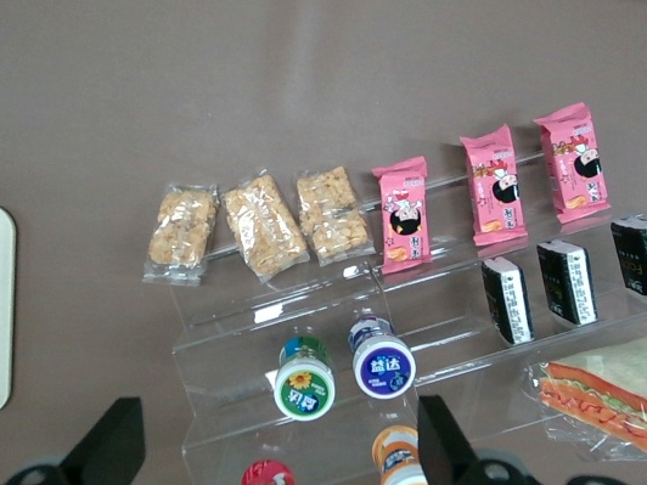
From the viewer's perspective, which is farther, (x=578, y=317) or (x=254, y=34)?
(x=254, y=34)

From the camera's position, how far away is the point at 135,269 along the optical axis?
1.866 feet

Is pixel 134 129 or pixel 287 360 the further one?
pixel 134 129

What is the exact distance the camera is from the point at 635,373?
1.312ft

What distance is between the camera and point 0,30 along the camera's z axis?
53.0 cm

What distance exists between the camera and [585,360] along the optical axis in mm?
439

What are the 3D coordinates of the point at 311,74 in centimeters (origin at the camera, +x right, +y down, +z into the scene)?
(-1.4, -19.8, 55.1)

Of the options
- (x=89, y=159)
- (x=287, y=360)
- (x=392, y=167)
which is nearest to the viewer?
(x=287, y=360)

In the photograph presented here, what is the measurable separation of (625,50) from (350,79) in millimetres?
332

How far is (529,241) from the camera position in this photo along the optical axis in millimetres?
534

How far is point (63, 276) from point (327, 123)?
37.2 centimetres

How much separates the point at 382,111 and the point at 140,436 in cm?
48.9

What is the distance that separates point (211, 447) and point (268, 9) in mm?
545

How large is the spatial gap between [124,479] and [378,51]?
0.528 m

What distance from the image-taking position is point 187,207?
53.5 centimetres

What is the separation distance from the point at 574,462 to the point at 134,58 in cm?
75.5

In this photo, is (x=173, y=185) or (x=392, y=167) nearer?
(x=392, y=167)

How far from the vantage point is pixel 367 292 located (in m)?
0.583

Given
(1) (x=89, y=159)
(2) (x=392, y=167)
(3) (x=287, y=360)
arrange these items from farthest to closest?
1. (1) (x=89, y=159)
2. (2) (x=392, y=167)
3. (3) (x=287, y=360)

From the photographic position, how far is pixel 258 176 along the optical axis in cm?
54.5

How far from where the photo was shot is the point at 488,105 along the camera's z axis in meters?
0.564

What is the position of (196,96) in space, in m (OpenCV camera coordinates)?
(-0.150, -0.173, 0.548)

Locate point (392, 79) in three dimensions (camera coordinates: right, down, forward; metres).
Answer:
(0.081, -0.194, 0.555)
